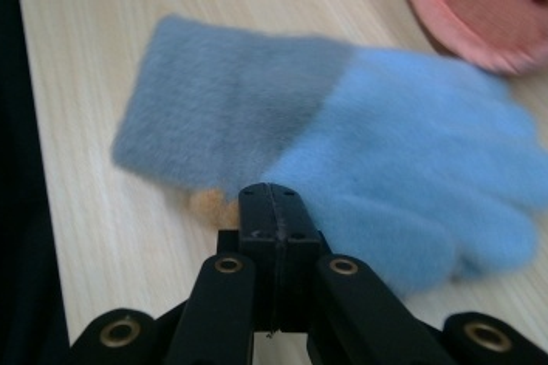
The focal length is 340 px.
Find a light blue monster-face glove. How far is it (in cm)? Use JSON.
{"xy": [386, 130], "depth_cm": 9.7}
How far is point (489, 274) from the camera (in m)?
0.10
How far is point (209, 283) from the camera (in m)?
0.07
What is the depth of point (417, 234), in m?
0.09
